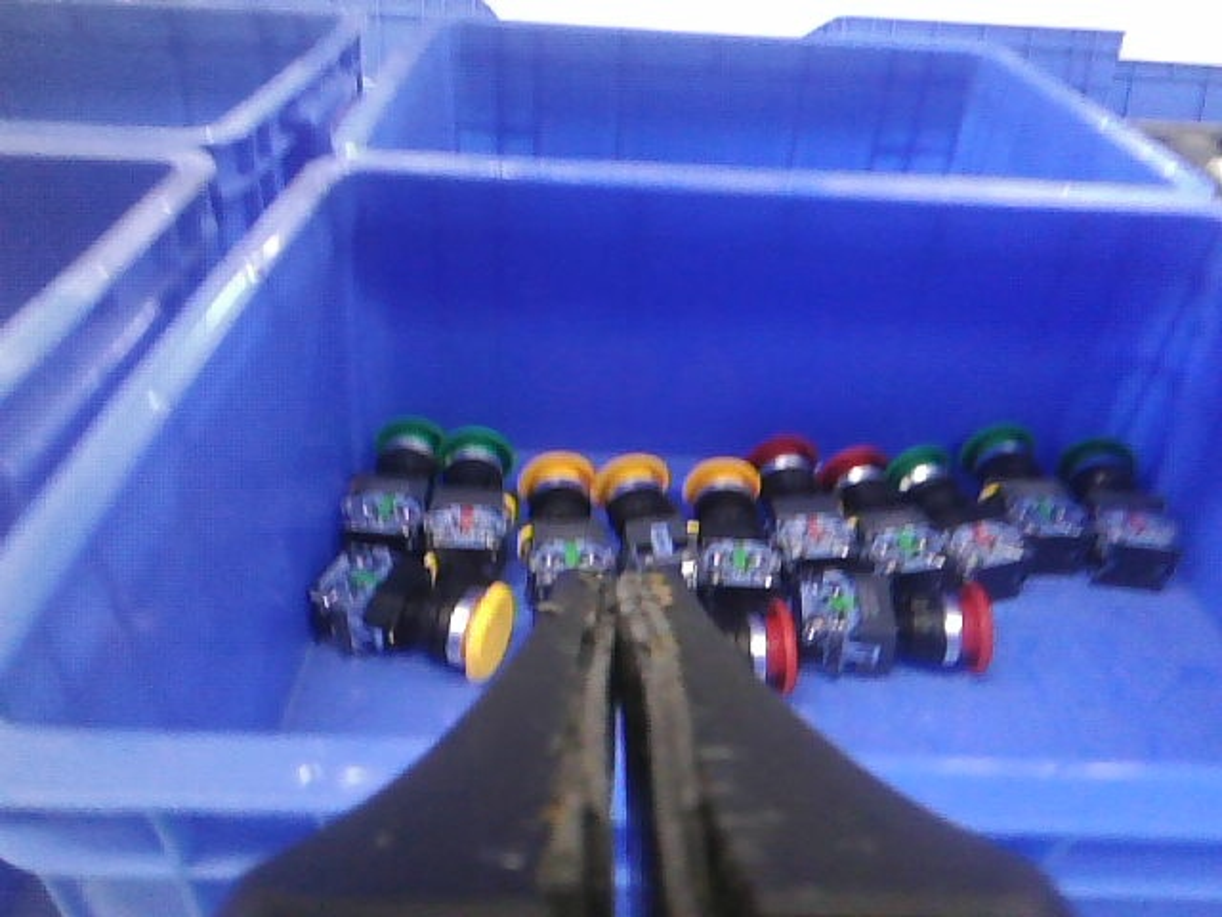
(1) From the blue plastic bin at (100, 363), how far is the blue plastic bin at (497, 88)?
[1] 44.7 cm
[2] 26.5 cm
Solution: 1
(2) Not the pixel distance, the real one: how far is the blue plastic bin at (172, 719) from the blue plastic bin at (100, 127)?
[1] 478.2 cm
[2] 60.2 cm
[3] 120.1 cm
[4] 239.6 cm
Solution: 2
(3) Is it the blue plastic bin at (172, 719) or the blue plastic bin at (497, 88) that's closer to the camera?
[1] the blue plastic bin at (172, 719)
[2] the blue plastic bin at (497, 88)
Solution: 1
